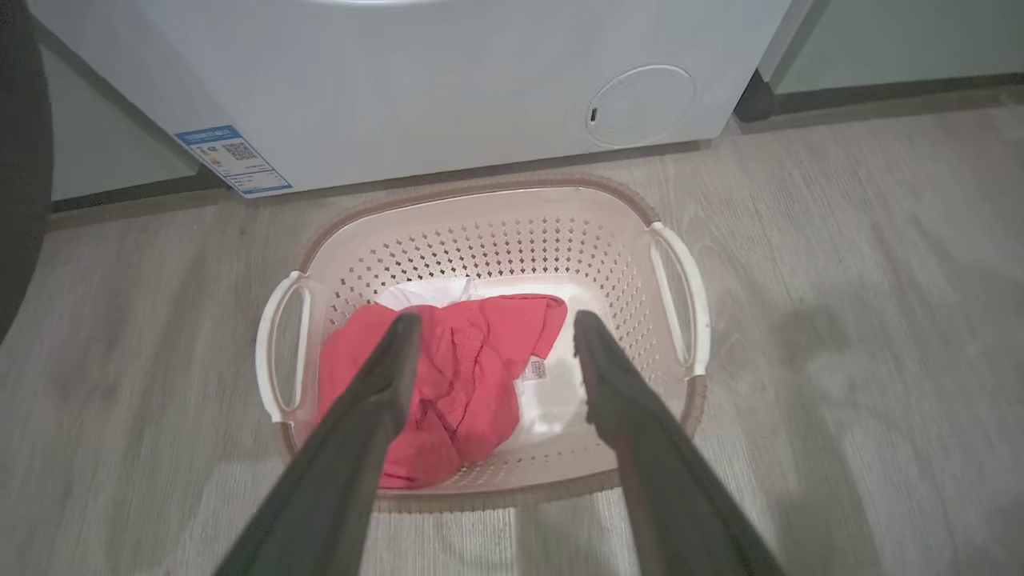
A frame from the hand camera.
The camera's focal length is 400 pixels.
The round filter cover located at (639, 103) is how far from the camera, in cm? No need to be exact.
40 centimeters
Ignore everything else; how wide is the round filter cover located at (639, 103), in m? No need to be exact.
0.11 meters
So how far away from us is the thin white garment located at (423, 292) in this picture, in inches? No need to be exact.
16 inches
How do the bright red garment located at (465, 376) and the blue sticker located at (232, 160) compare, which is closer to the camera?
the bright red garment
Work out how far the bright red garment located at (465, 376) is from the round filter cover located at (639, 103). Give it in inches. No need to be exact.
13 inches
